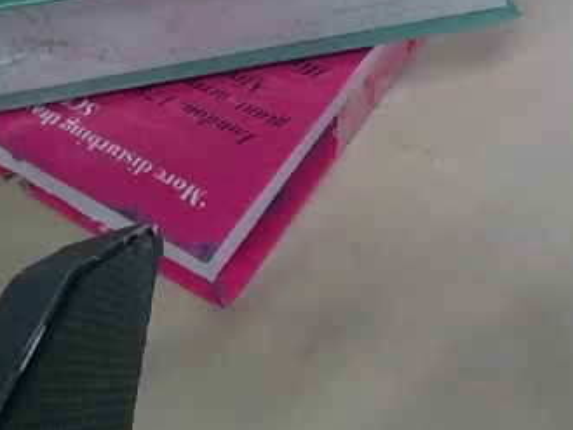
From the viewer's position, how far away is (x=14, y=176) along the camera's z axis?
17.2cm

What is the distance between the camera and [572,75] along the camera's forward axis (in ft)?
0.603

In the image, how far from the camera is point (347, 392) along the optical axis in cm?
14.2

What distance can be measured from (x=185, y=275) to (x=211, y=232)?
0.013m

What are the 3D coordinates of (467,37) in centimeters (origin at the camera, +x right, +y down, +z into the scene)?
(5.3, -5.2, 19.4)

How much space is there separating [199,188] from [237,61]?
3.8cm

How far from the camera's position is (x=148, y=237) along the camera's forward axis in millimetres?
100

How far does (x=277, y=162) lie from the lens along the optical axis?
6.08 inches

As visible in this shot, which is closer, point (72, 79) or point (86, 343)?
point (86, 343)

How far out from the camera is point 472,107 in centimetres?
17.9

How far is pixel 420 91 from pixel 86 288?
0.128 metres

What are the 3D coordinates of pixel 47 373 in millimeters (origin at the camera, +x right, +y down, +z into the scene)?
(-23, 15, 68)

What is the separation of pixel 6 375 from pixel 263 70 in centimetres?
12.0

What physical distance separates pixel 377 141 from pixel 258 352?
0.201 ft

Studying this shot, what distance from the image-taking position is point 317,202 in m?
0.164

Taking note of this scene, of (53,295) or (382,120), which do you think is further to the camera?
(382,120)

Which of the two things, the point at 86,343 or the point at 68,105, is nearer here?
the point at 86,343

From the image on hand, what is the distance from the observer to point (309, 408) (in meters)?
0.141

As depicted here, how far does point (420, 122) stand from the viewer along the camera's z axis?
17.6 cm

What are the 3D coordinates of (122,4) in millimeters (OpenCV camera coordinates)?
(-37, -48, 156)

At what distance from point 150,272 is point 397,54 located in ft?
0.367
